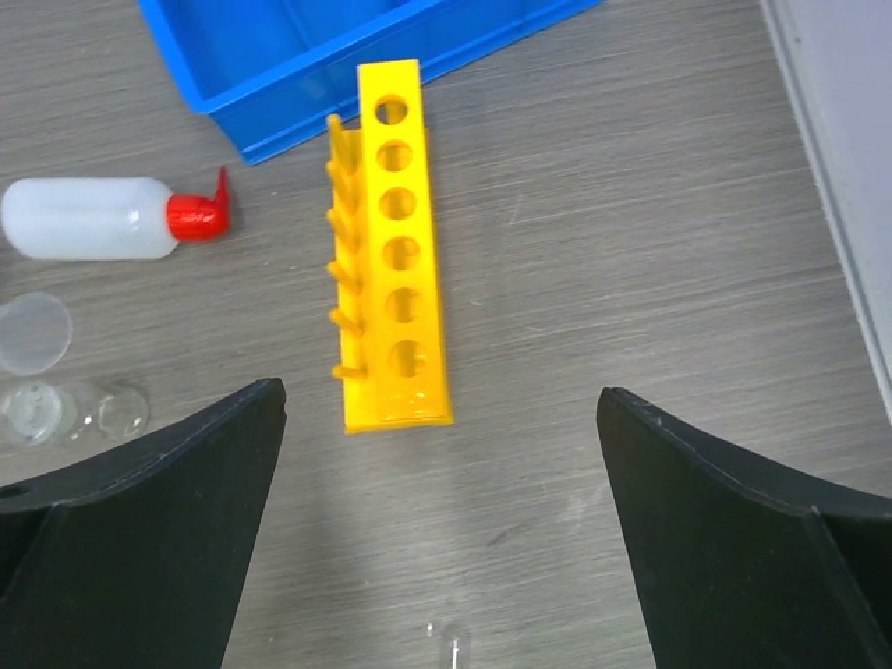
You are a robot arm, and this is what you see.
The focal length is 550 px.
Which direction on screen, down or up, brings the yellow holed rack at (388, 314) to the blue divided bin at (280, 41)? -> up
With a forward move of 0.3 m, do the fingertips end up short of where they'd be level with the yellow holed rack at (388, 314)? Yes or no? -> no
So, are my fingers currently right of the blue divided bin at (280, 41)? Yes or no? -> yes
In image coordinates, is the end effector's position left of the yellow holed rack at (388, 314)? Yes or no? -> no
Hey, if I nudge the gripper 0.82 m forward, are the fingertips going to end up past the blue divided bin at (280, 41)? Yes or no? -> yes
